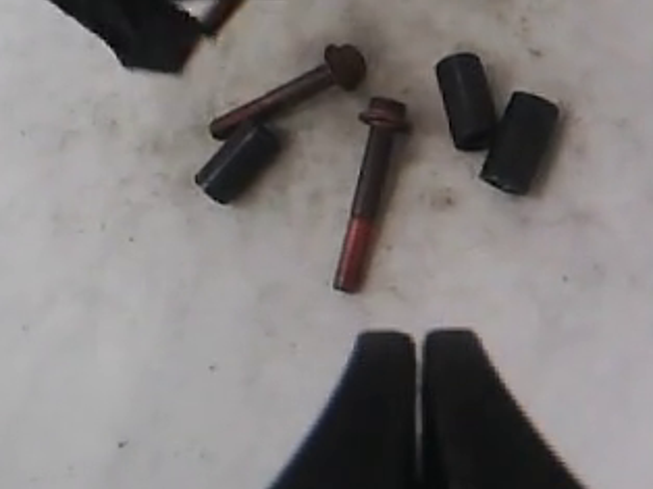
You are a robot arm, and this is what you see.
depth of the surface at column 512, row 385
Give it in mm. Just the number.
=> 342
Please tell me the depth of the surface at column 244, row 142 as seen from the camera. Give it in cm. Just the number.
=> 41.1
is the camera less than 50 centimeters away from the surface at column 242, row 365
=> yes
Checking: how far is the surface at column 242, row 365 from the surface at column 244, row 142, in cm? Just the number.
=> 8.6
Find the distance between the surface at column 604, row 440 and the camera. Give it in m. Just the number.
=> 0.322
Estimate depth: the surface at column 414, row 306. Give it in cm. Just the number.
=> 36.9
